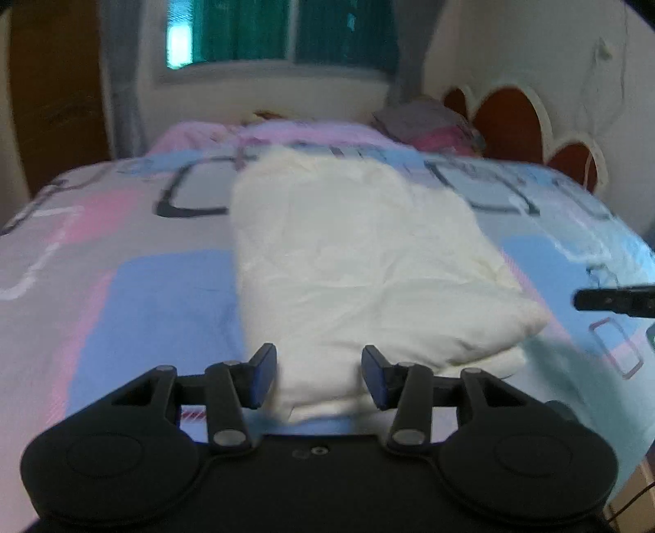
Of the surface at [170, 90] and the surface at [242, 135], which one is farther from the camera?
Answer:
the surface at [170, 90]
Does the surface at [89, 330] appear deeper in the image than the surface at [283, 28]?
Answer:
no
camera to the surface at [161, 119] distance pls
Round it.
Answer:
155cm
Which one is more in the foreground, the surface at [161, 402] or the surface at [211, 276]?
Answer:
the surface at [161, 402]
